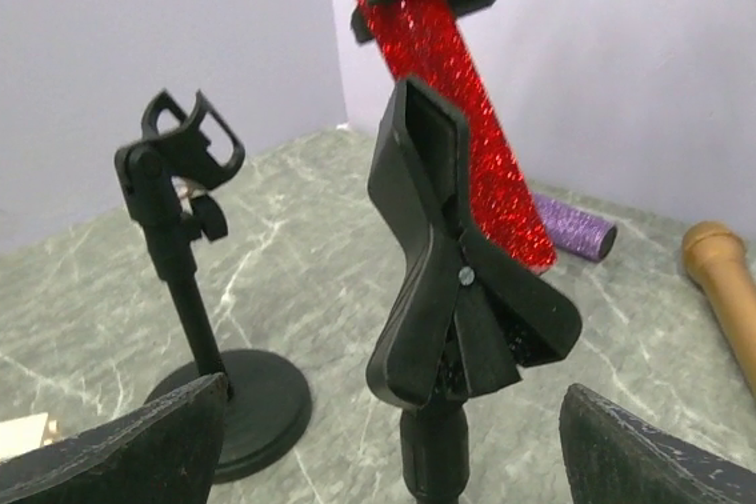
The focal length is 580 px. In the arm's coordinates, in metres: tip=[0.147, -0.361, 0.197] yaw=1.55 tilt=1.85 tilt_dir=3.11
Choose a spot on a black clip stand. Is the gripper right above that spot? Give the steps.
Black clip stand: pixel (270, 394)
Going straight down, the gripper lands at: (392, 391)
Offset right in the picture ≈ -0.098 m
Offset up in the picture ≈ 0.179 m
Picture right, in the arm's axes = (cos(yaw), sin(yaw)) = (cos(1.55), sin(1.55)) = (0.021, 1.000)
Picture up, in the arm's axes = (-sin(yaw), cos(yaw)) = (-1.000, 0.021)
Move = offset right × picture right + offset up × picture up = -0.098 × (0.021, 1.000) + 0.179 × (-1.000, 0.021) = (-0.181, -0.094) m
New position = tip + move = (0.147, -0.361) + (-0.181, -0.094) = (-0.034, -0.455) m
Length of the move = √((-0.181)² + (-0.094)²) = 0.204 m
Lined up (within 0.02 m)? 0.204 ≥ 0.02, so no
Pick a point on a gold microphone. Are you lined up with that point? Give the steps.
Gold microphone: pixel (714, 252)
Going straight down, the gripper lands at: (392, 391)
Offset right in the picture ≈ 0.242 m
Offset up in the picture ≈ 0.303 m
Picture right, in the arm's axes = (cos(yaw), sin(yaw)) = (cos(1.55), sin(1.55)) = (0.021, 1.000)
Picture up, in the arm's axes = (-sin(yaw), cos(yaw)) = (-1.000, 0.021)
Move = offset right × picture right + offset up × picture up = 0.242 × (0.021, 1.000) + 0.303 × (-1.000, 0.021) = (-0.298, 0.248) m
New position = tip + move = (0.147, -0.361) + (-0.298, 0.248) = (-0.151, -0.113) m
Length of the move = √((-0.298)² + 0.248²) = 0.388 m
Lined up (within 0.02 m)? 0.388 ≥ 0.02, so no
